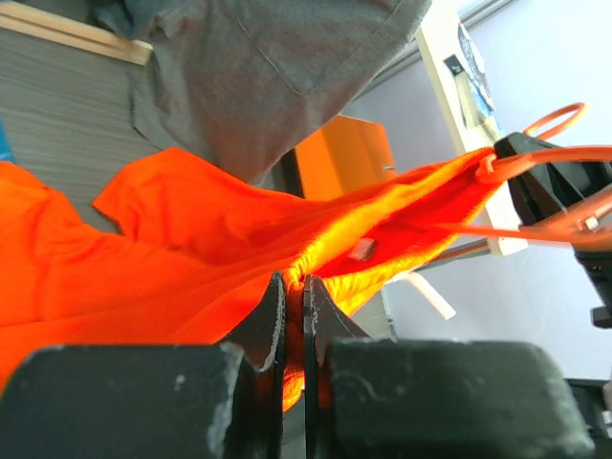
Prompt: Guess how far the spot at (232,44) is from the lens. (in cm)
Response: 45.9 centimeters

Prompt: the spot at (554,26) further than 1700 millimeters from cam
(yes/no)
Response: no

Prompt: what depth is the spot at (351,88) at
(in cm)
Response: 42.3 centimeters

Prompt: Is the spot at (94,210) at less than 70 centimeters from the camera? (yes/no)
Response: yes

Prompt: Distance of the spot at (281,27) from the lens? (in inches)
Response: 15.9 inches

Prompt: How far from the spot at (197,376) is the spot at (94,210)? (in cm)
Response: 50.8 centimeters

